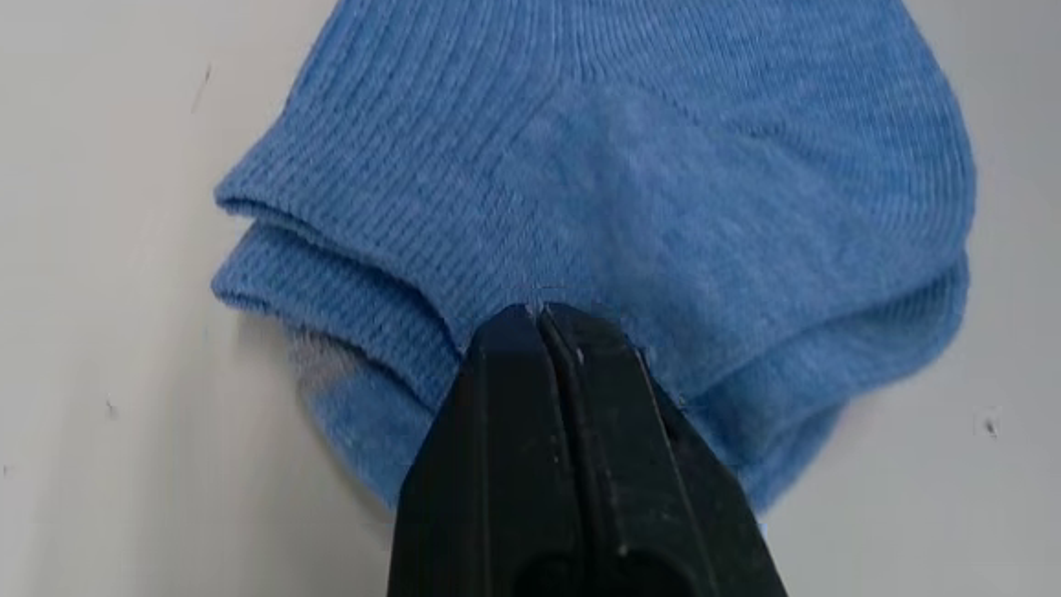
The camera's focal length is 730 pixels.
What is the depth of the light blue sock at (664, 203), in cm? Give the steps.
Actual span ~ 10.3 cm
Edges: (220, 199), (972, 206)
Span in pixels = sqrt((972 - 220)**2 + (206 - 199)**2) = 752 px
Depth = focal length * actual span / span in pixels = 730 * 10.3 / 752 = 10.0 cm
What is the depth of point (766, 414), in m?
0.086
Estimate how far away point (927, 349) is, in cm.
9.1
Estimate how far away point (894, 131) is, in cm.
10.4
